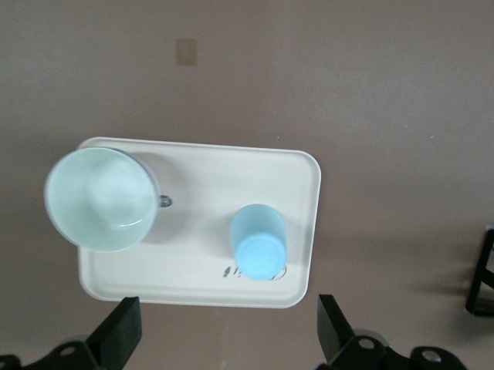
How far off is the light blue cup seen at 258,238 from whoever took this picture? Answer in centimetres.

About 31.7 cm.

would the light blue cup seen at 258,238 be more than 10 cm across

no

